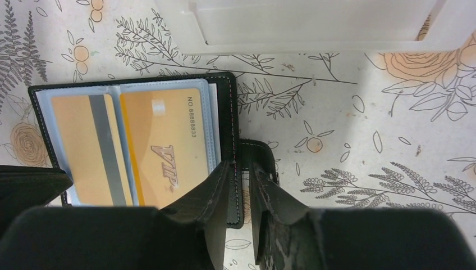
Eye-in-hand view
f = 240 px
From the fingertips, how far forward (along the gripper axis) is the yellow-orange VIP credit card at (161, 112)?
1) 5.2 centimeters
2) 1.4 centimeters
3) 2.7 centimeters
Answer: 3)
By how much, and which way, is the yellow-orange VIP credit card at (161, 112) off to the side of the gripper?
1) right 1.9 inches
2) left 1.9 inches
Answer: 2)
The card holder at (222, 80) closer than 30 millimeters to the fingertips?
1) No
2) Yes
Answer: 1)
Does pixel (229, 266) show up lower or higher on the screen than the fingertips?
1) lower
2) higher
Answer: 1)
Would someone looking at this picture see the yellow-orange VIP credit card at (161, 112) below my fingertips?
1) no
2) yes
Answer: 1)
